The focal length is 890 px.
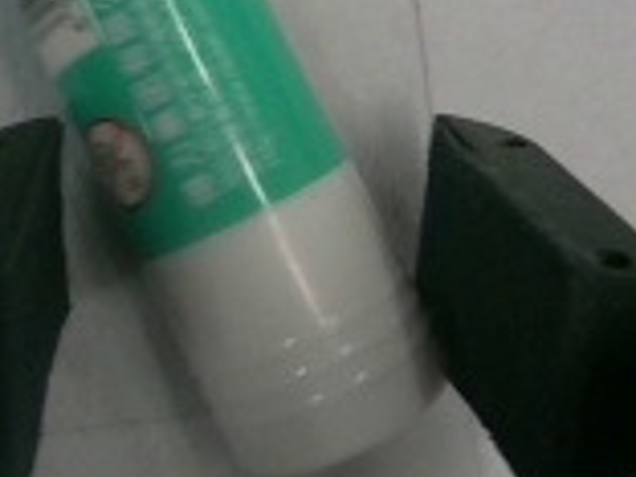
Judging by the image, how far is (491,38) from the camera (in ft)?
0.381

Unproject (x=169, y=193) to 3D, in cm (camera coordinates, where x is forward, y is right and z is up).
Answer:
(8.6, -1.5, 0.4)

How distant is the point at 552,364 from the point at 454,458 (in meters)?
0.050

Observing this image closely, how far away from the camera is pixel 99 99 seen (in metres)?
0.085

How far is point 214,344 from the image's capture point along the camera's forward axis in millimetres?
92

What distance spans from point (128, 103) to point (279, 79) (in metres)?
0.015

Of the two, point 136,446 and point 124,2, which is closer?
point 124,2

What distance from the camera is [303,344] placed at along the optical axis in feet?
0.293

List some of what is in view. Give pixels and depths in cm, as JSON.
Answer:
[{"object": "tube", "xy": [161, 34], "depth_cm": 8.2}]

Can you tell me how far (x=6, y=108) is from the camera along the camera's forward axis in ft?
0.342

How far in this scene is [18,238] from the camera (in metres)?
0.068

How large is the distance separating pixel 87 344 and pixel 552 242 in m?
0.060

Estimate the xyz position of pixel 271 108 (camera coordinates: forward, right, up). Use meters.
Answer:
(0.085, -0.005, 0.012)

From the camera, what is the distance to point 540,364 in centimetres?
7.4

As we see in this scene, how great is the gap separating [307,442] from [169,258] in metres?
0.023

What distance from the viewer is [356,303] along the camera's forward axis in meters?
0.089

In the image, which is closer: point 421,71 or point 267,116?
point 267,116
